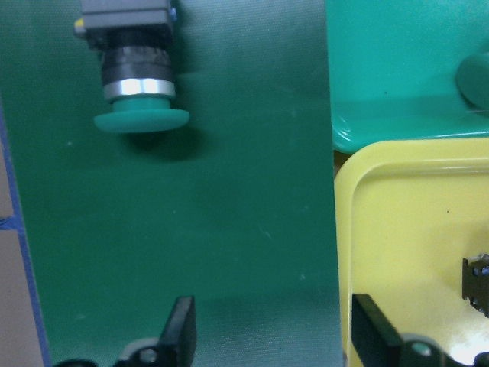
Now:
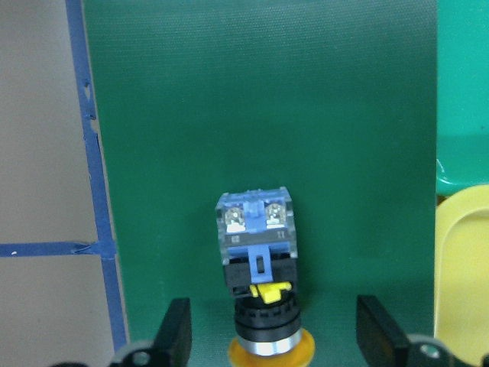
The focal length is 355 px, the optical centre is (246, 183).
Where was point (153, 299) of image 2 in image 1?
[62, 257]
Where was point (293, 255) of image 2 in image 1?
moved
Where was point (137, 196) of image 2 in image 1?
[39, 149]
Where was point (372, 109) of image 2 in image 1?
[269, 60]
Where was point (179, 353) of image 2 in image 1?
on the gripper
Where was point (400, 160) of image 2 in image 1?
[297, 108]
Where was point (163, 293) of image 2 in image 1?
[71, 250]
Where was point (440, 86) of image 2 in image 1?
[346, 53]
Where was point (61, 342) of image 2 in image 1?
out of view
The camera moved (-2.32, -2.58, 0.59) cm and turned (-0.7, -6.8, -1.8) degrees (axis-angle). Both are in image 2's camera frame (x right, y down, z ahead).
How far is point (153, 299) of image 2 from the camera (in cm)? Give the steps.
In image 1: (62, 257)
Lens distortion: small
Without the rotation = (62, 257) rotated by (0.7, 6.8, 1.8) degrees = (111, 244)
Disparity in y = 244 - 299 = -55 px
Pixels from centre = 244 - 183 = 61 px
Depth = (focal length * move down - pixels from centre * move ahead) / disparity = (355 * (-2.58) - 61 * 0.59) / (-55) = (-915.9 - 35.99) / (-55) = -951.89 / (-55) = 17.3 cm
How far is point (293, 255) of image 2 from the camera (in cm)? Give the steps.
In image 1: it moved, so can't triangulate
Depth: about 14.5 cm
